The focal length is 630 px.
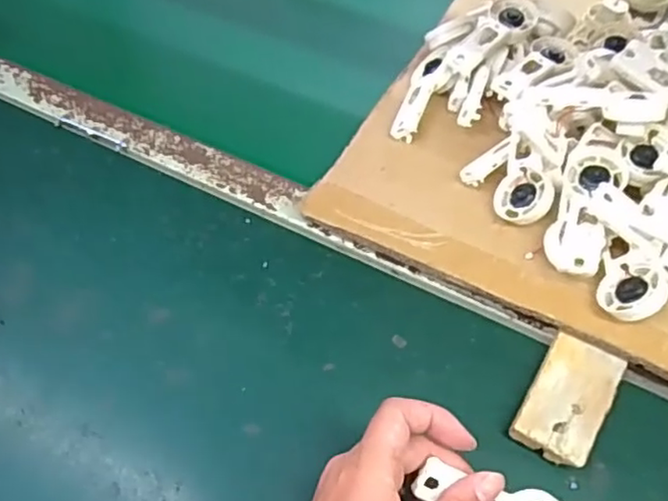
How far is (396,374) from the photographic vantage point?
452mm

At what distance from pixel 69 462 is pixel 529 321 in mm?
346

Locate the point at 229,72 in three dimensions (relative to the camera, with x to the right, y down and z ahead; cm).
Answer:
(-11.0, -17.4, 65.4)

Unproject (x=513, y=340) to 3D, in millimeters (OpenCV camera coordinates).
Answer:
(125, 69, 473)

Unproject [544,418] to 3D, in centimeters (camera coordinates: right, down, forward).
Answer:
(13.6, 11.4, 43.0)

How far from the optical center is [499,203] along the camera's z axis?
516mm

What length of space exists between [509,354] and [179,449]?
24.4cm

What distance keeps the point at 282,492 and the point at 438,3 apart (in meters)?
0.511

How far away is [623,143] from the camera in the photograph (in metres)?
0.512

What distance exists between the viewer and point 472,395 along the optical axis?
0.449m

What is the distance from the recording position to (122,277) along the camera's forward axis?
1.552 feet

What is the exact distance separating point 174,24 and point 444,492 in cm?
56.0

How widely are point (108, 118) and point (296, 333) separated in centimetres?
27.7

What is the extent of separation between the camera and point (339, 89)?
627 mm

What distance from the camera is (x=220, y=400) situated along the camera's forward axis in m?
0.427

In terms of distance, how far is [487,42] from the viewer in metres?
0.572

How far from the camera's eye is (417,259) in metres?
0.489
